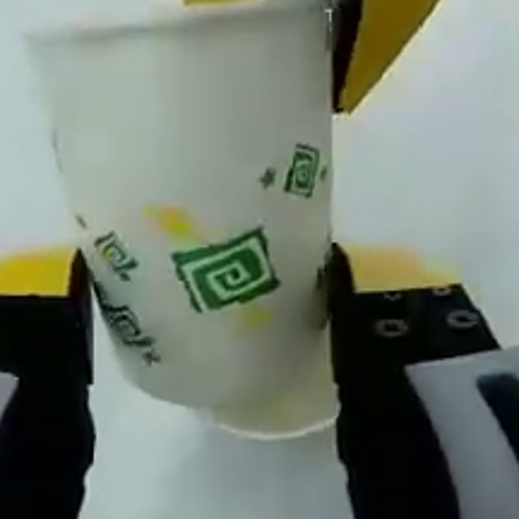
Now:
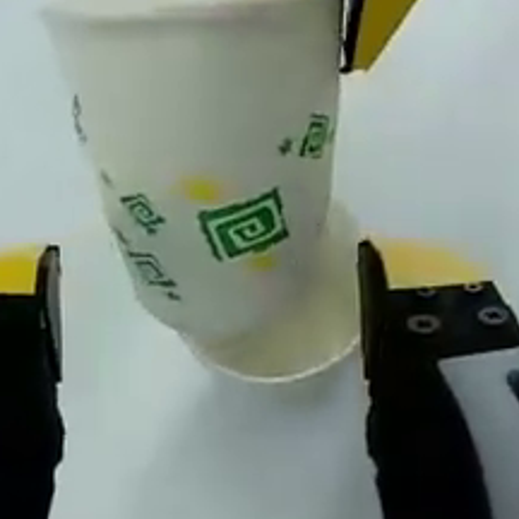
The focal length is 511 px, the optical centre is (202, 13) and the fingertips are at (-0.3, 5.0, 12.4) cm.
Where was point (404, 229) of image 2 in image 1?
[381, 236]
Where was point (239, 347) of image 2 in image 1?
[229, 408]
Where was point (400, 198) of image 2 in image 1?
[391, 210]
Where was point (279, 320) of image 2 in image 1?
[273, 381]
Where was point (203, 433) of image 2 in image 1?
[200, 489]
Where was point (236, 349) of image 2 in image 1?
[227, 411]
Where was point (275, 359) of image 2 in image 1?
[270, 417]
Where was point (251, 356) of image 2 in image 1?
[243, 416]
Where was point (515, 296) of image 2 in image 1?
[496, 308]
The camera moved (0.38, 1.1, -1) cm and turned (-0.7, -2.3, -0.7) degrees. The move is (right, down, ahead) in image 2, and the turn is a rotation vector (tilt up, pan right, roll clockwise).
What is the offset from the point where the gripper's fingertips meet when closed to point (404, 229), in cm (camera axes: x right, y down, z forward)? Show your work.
Match in image 1: (381, 236)
Lens distortion: too large to triangulate
Depth by eye ≈ 26.2 cm
Right of the camera ≈ 11.8 cm
Down from the camera ≈ 12.6 cm
Offset = (right, down, depth) - fingertips = (11.8, 12.6, 26.2) - (-0.3, 5.0, 12.4) = (12.1, 7.6, 13.8) cm
Between the fingers? no
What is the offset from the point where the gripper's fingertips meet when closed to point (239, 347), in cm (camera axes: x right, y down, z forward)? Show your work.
Match in image 1: (229, 408)
Lens distortion: too large to triangulate
Depth by eye ≈ 13.2 cm
Right of the camera ≈ 1.1 cm
Down from the camera ≈ 10.2 cm
Offset = (right, down, depth) - fingertips = (1.1, 10.2, 13.2) - (-0.3, 5.0, 12.4) = (1.4, 5.2, 0.8) cm
Between the fingers? no
